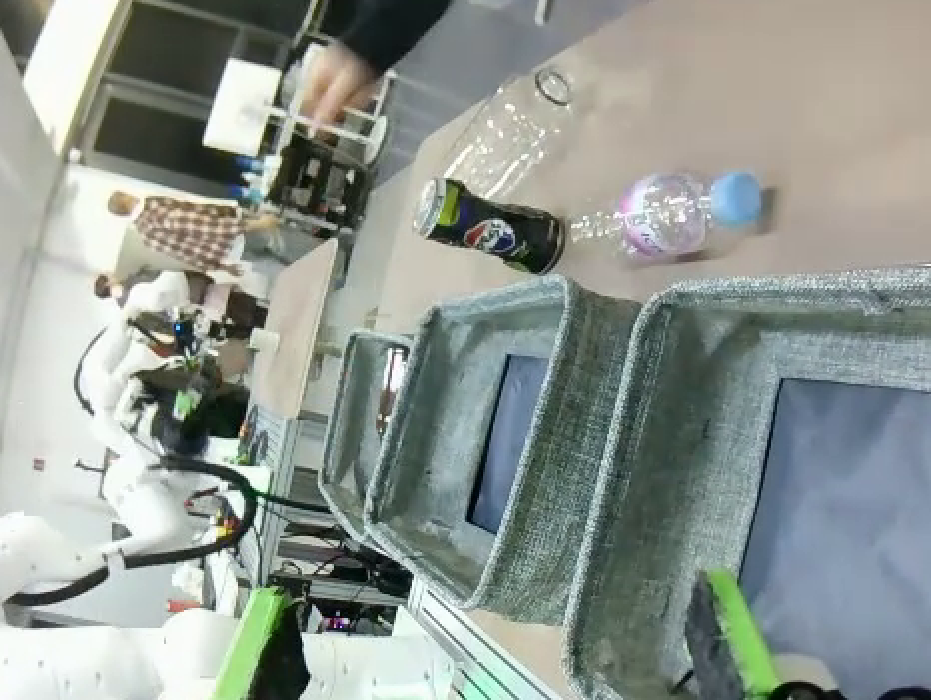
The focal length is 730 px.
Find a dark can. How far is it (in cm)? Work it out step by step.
Pixel: (522, 237)
Edge pixels: (418, 202), (562, 250)
Apparent size = √((562 - 418)² + (250 - 202)²) = 152 px
Actual size ≈ 13.8 cm
Distance from the camera = focal length · actual size / apparent size = 730 · 13.8 / 152 = 66.3 cm
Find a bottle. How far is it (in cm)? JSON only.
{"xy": [664, 219], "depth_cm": 44.0}
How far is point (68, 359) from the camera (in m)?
5.056
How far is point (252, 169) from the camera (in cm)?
510.2
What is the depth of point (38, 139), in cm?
428.8
